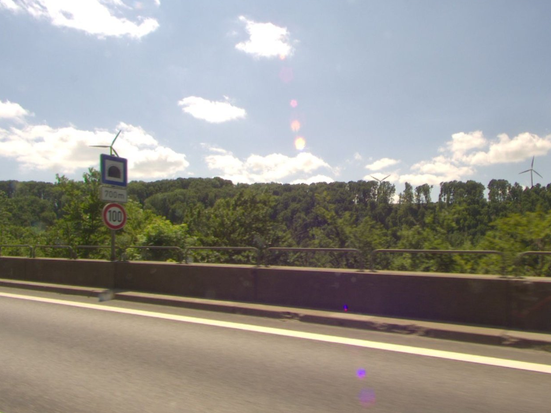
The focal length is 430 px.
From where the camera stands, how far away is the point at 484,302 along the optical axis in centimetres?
631

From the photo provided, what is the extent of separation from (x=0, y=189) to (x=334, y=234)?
43.0m

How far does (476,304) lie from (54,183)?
81.4 feet

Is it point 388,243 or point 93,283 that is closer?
point 93,283

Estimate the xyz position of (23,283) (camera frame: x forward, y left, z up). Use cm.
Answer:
(1407, 761, -229)

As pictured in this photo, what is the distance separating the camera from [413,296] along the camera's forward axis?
704 cm

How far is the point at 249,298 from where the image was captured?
30.3 ft

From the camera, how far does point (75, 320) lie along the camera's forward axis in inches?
333

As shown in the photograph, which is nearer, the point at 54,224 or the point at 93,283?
the point at 93,283

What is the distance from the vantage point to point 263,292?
905 cm

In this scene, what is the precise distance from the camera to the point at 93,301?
1074cm

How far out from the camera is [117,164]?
13.4 meters

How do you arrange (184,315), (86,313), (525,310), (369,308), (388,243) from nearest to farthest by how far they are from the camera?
1. (525,310)
2. (369,308)
3. (184,315)
4. (86,313)
5. (388,243)

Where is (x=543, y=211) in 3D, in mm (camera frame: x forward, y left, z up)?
(10843, -7127, -114)

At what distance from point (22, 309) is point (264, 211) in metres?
9.60

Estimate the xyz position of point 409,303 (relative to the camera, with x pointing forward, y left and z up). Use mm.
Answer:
(7039, -2274, -1575)

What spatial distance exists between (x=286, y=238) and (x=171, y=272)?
7161 millimetres

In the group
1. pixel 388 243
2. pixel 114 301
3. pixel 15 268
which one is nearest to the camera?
pixel 114 301

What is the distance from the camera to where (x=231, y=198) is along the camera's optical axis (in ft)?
73.0

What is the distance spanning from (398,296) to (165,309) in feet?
16.3

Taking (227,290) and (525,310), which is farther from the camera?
(227,290)

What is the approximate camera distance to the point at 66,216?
2619 cm

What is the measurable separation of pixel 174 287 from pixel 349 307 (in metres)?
4.83
